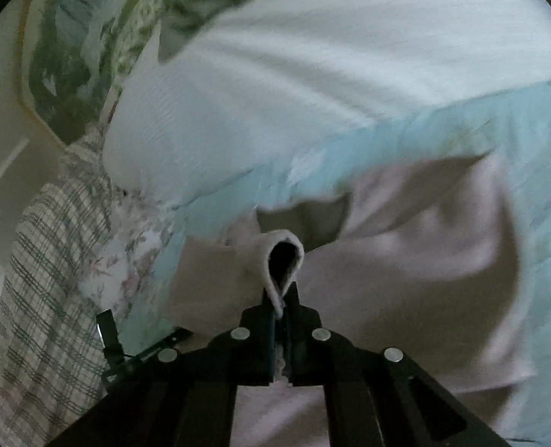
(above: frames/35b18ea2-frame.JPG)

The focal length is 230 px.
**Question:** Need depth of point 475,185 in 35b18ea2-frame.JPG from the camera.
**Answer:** Somewhere near 0.142 metres.

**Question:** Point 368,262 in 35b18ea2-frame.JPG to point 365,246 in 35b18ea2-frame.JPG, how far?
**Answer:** Approximately 0.017 metres.

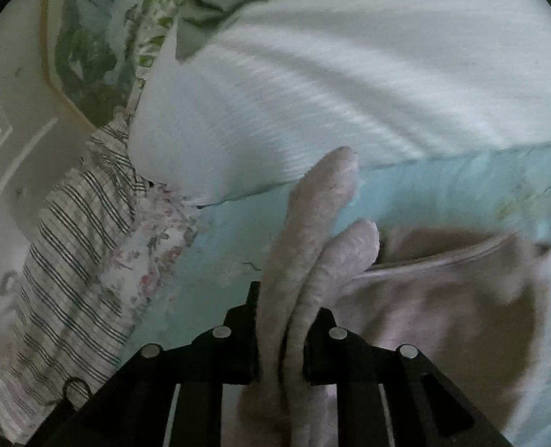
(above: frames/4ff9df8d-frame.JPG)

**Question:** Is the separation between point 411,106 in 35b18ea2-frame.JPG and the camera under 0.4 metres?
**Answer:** yes

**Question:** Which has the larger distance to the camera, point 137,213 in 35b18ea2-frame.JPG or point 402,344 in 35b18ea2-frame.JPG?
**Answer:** Point 137,213 in 35b18ea2-frame.JPG is further away.

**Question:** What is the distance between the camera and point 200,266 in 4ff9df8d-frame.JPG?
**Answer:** It's about 0.519 metres away.

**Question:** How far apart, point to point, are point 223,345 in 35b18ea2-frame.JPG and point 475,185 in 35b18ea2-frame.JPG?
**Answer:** It comes to 0.213 metres.

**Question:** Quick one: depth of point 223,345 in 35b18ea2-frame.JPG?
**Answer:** Roughly 0.071 metres.

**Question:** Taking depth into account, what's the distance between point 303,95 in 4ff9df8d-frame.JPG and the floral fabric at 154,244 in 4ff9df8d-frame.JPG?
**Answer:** 0.599 metres

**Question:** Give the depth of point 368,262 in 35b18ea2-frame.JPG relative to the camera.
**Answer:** 0.206 metres from the camera.

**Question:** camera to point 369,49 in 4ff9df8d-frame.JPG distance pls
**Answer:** Around 0.194 metres.

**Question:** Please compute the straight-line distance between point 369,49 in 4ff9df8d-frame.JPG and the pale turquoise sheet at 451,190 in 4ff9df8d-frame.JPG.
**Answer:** About 0.185 metres.

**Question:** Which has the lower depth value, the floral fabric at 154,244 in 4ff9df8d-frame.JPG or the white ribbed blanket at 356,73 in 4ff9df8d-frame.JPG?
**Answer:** The white ribbed blanket is nearer the lens.

